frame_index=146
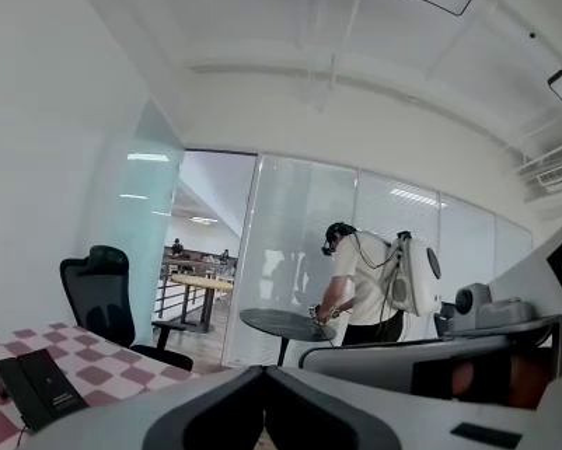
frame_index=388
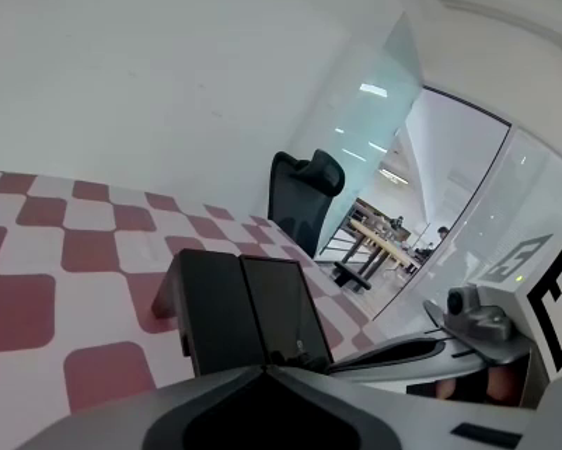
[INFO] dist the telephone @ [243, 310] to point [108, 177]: 0.98 m
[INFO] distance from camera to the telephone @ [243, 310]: 0.12 m
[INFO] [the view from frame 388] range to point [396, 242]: 2.71 m
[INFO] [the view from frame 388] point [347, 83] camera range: 1.28 m
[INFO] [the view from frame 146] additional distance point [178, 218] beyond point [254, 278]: 0.77 m
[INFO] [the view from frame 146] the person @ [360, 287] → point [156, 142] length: 2.12 m
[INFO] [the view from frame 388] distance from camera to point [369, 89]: 1.41 m
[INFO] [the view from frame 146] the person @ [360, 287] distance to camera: 1.12 m
